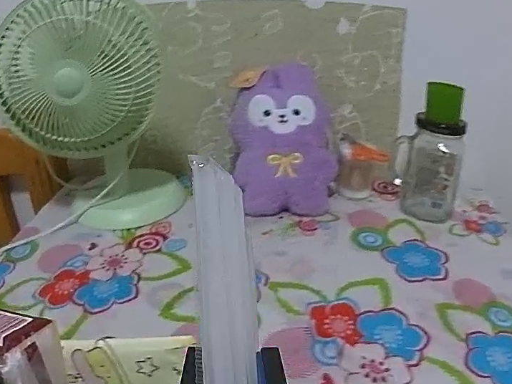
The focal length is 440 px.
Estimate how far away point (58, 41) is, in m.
0.418
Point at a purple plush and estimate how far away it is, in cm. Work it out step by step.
Position in the image: (278, 122)
Edge pixels: (235, 145), (328, 137)
Span in pixels = √((328 − 235)² + (145 − 137)²) = 93 px
True span ≈ 12.8 cm
Depth = focal length × true span ÷ span in pixels = 440 × 12.8 ÷ 93 = 60.6 cm
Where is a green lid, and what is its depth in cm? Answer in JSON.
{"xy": [446, 97], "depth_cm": 49.0}
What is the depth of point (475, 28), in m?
0.543
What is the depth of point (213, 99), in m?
0.664
